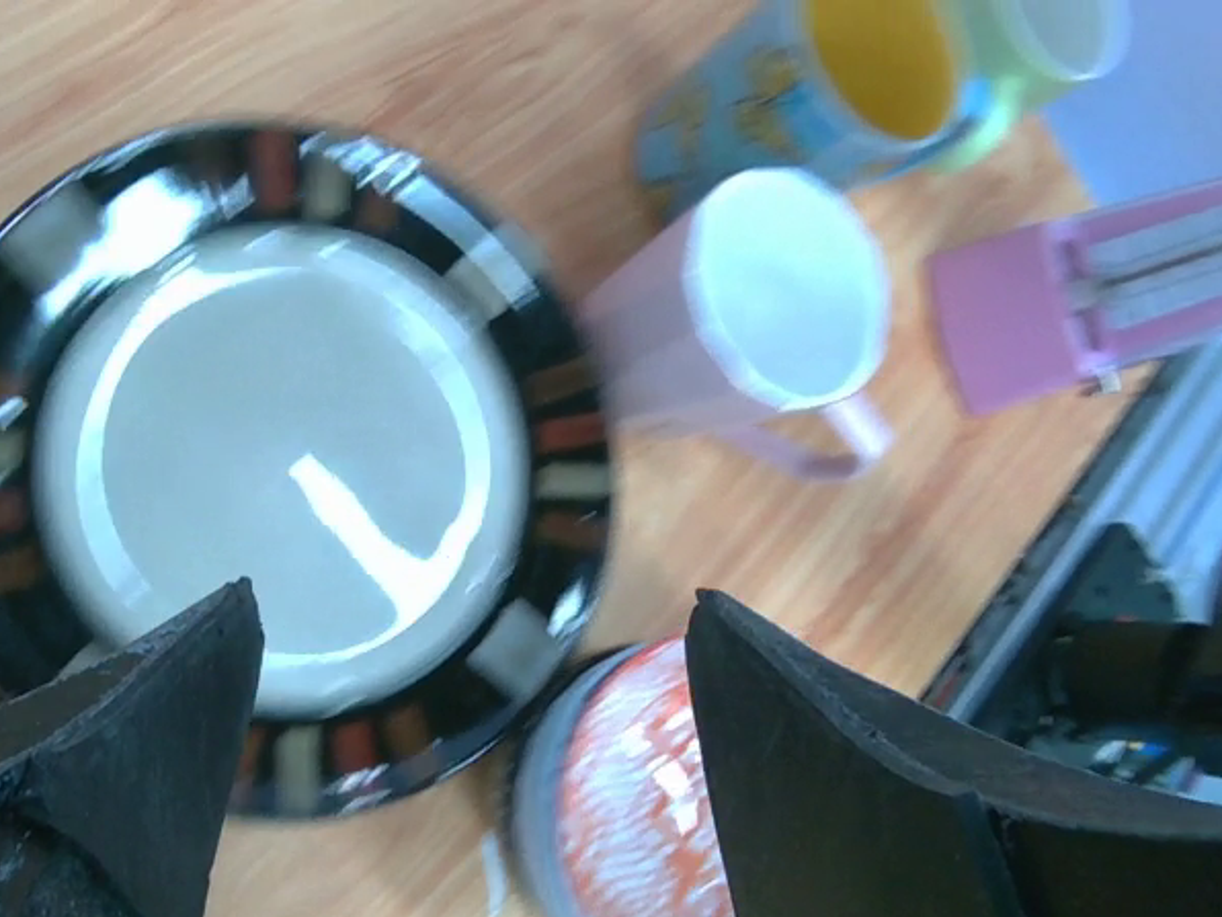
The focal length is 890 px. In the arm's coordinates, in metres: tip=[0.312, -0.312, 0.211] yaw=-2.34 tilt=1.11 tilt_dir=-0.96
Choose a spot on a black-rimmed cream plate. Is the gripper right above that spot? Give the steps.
Black-rimmed cream plate: at (257, 384)
Where the gripper would land: (309, 630)
Error right in the picture ≈ -0.022 m
Error up in the picture ≈ 0.080 m
Picture right, in the arm's axes = (cos(yaw), sin(yaw)) = (cos(-2.34), sin(-2.34)) = (-0.696, -0.718)
Picture up, in the arm's axes = (-sin(yaw), cos(yaw)) = (0.718, -0.696)
Move = error right × picture right + error up × picture up = -0.022 × (-0.696, -0.718) + 0.080 × (0.718, -0.696) = (0.073, -0.040) m
Target = tip + move = (0.312, -0.312) + (0.073, -0.040) = (0.385, -0.352) m
Distance to move = √(0.073² + (-0.040)²) = 0.083 m
Lined up (within 0.02 m)? 0.083 ≥ 0.02, so no
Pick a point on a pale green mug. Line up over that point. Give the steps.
Pale green mug: at (1024, 62)
Where the gripper would land: (309, 630)
Error right in the picture ≈ 0.290 m
Error up in the picture ≈ 0.248 m
Picture right, in the arm's axes = (cos(yaw), sin(yaw)) = (cos(-2.34), sin(-2.34)) = (-0.696, -0.718)
Picture up, in the arm's axes = (-sin(yaw), cos(yaw)) = (0.718, -0.696)
Move = error right × picture right + error up × picture up = 0.290 × (-0.696, -0.718) + 0.248 × (0.718, -0.696) = (-0.024, -0.381) m
Target = tip + move = (0.312, -0.312) + (-0.024, -0.381) = (0.288, -0.693) m
Distance to move = √((-0.024)² + (-0.381)²) = 0.382 m
Lined up before moving (within 0.02 m)? 0.382 ≥ 0.02, so no
